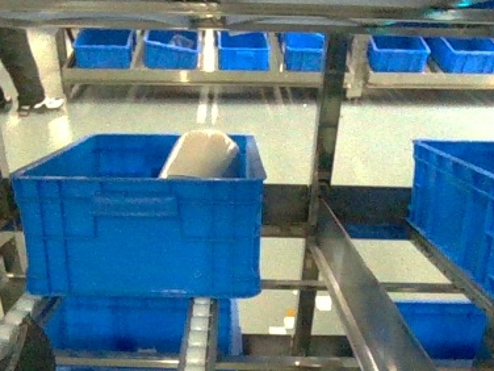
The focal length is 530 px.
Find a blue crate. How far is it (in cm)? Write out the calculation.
Position in the image: (112, 229)
Edges: (21, 214), (260, 216)
Size in the image = sqrt((260 - 21)^2 + (216 - 214)^2) = 239 px
Actual size ≈ 30.3 cm
Distance from the camera = focal length * actual size / size in the image = 530 * 30.3 / 239 = 67.2 cm
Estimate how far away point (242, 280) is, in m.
0.703
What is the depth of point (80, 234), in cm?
67.7
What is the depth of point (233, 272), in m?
0.698
